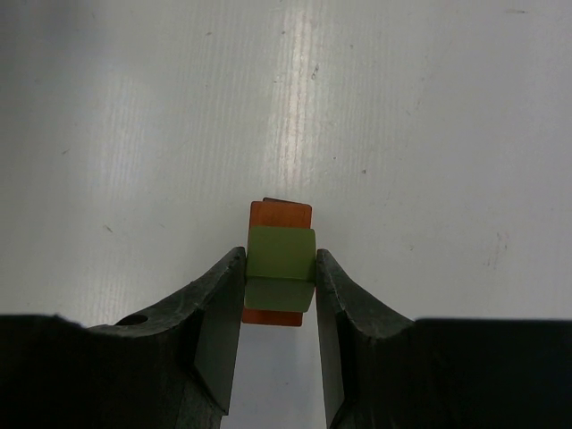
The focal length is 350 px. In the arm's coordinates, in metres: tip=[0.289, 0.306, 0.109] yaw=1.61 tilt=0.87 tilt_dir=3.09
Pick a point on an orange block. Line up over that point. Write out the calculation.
Orange block: at (271, 212)
Where the gripper would land: (279, 256)
Gap right in the picture ~ -0.003 m
Gap up in the picture ~ 0.019 m
Picture right, in the arm's axes = (cos(yaw), sin(yaw)) = (cos(1.61), sin(1.61)) = (-0.039, 0.999)
Picture up, in the arm's axes = (-sin(yaw), cos(yaw)) = (-0.999, -0.039)
Move = gap right * picture right + gap up * picture up = -0.003 * (-0.039, 0.999) + 0.019 * (-0.999, -0.039) = (-0.019, -0.004) m
New position = tip + move = (0.289, 0.306) + (-0.019, -0.004) = (0.270, 0.302) m
Length of the move = sqrt((-0.019)**2 + (-0.004)**2) = 0.019 m
Lined up before moving (within 0.02 m)? 0.019 < 0.02, so yes
